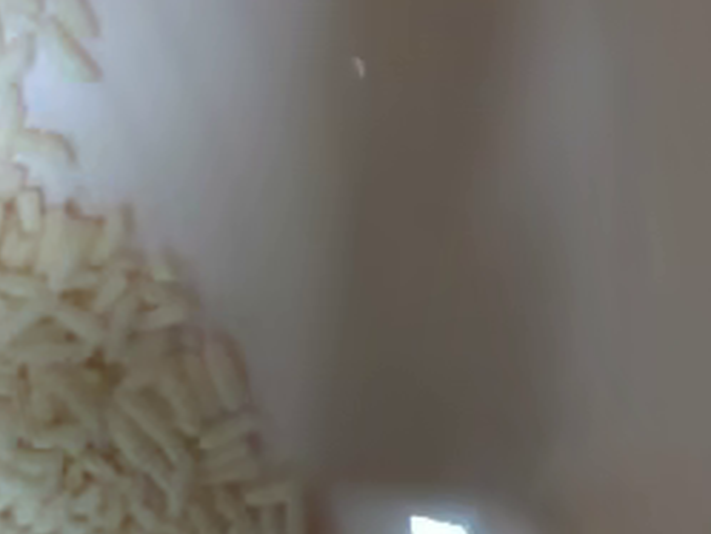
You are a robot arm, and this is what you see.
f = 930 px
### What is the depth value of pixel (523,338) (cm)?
around 8.2 cm

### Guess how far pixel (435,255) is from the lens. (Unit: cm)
around 8.1 cm

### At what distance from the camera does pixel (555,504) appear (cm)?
around 8.5 cm

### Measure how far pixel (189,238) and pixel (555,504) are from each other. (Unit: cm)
around 4.1 cm

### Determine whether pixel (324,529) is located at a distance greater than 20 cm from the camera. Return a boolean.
false

